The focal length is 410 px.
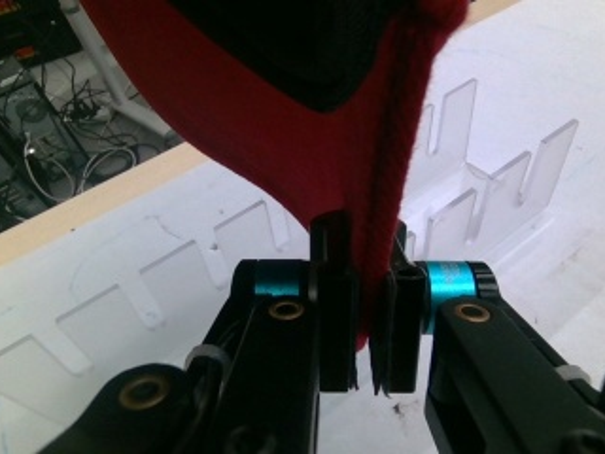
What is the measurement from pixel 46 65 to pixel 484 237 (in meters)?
2.721

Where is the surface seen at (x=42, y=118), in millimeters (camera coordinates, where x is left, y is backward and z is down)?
(874, -1397, -366)

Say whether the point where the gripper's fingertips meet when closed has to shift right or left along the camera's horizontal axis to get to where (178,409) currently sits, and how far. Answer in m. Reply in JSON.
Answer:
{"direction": "left", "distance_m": 0.029}

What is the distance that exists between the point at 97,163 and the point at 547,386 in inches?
67.61

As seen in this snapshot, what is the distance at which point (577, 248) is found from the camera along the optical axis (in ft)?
0.762

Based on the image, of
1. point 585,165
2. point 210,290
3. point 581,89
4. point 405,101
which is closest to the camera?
point 405,101

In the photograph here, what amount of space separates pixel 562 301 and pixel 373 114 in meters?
0.201

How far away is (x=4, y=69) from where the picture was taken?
56.06 inches

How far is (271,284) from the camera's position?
84 mm

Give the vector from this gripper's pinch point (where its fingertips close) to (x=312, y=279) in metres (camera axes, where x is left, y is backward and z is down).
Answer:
(0.011, 0.030, 0.003)

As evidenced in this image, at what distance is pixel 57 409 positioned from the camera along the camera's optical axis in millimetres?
204

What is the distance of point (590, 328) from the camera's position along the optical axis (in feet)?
0.661

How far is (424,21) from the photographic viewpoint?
0.059 m

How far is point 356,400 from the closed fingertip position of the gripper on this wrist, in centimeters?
11.6

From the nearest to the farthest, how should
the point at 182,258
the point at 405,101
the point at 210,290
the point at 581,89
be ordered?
the point at 405,101
the point at 182,258
the point at 210,290
the point at 581,89

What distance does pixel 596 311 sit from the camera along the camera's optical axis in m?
0.207

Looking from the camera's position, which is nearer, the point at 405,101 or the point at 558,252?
the point at 405,101

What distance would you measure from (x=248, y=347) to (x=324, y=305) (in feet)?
0.075

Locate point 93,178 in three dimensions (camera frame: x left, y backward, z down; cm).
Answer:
(75.1, -149.4, -17.3)

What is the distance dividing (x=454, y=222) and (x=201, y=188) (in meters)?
0.207

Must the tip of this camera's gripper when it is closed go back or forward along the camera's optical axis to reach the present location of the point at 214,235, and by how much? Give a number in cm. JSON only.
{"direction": "forward", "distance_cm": 8.6}

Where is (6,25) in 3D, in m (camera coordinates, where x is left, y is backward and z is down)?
(1.507, -2.122, -1.027)

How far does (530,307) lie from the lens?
0.215 metres

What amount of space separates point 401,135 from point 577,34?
0.439m

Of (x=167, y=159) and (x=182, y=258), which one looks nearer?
(x=182, y=258)

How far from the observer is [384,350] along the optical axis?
0.086 meters
